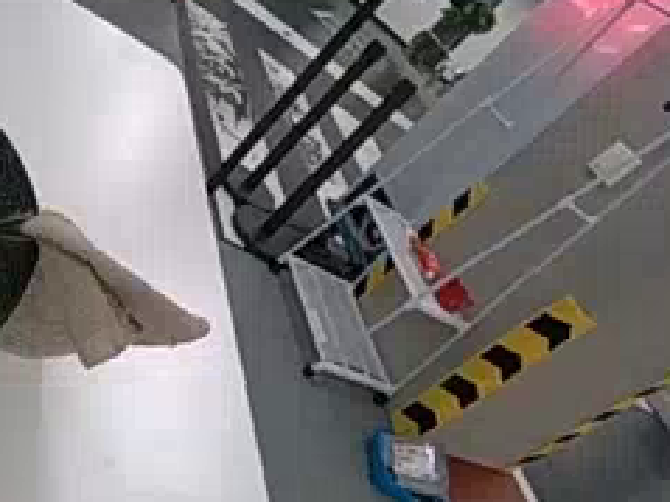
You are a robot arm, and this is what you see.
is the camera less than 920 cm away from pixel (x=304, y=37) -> Yes.
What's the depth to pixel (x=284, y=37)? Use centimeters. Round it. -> I'd say 557 cm.
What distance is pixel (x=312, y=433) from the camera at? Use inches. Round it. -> I'd say 80 in.
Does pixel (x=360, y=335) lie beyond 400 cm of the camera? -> No.
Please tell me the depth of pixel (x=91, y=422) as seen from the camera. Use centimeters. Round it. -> About 41 cm.
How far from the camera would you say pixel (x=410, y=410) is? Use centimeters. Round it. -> Its depth is about 239 cm.
